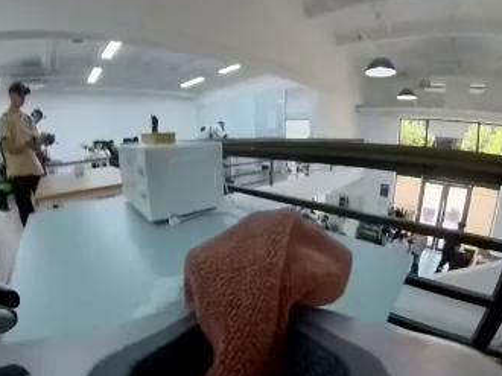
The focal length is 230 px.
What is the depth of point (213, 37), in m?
2.882
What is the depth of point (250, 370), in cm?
7.2
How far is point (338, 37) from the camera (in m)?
4.494
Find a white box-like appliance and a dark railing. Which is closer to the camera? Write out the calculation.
White box-like appliance: at (166, 181), depth ≈ 74.2 cm
Dark railing: at (432, 160), depth ≈ 51.1 cm
Comparison: 51.1 < 74.2
Closer to the camera: dark railing
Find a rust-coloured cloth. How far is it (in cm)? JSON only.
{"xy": [274, 262], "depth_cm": 8.4}
